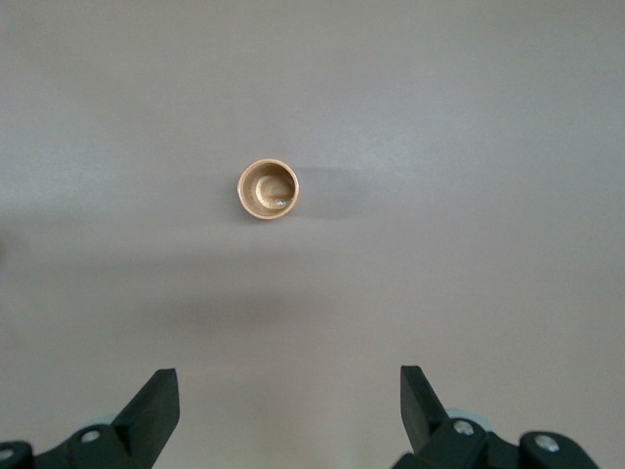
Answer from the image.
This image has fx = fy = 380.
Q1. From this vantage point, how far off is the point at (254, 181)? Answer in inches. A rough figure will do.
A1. 22

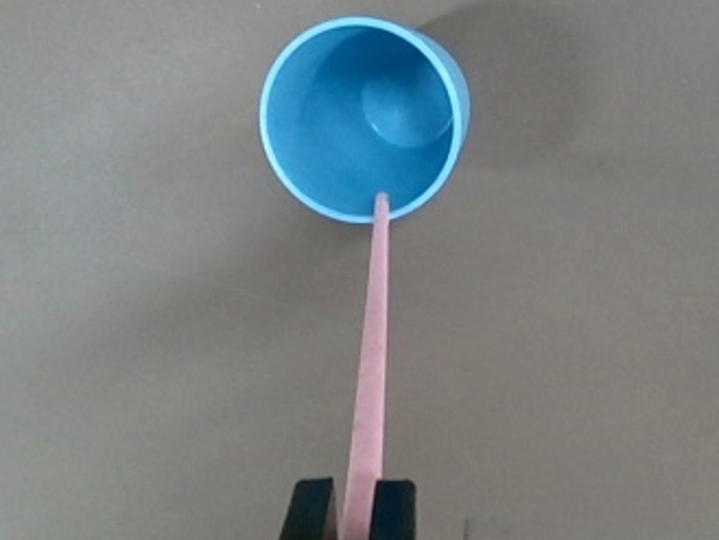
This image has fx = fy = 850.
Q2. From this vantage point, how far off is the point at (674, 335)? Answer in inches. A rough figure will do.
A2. 16

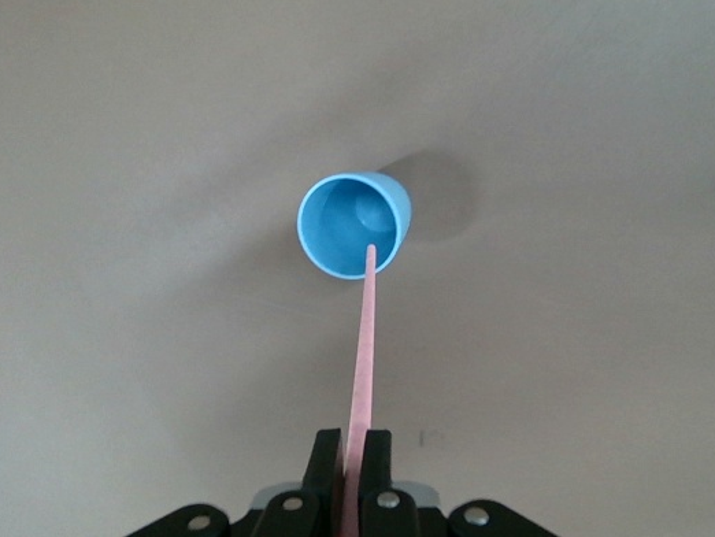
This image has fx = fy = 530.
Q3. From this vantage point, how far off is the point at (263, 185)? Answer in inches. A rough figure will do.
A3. 20

